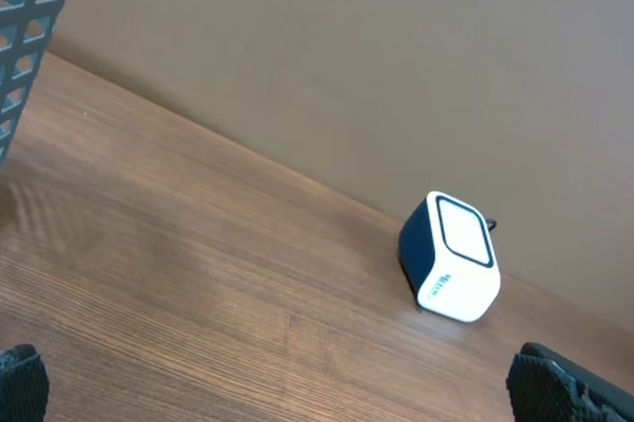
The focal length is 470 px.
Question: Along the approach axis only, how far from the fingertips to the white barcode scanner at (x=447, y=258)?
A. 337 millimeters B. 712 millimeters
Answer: A. 337 millimeters

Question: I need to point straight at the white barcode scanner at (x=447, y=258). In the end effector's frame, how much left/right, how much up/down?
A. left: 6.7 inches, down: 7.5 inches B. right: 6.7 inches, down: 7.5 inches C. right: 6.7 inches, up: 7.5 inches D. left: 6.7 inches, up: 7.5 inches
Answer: B. right: 6.7 inches, down: 7.5 inches

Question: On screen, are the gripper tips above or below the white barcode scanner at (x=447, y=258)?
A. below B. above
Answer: A. below

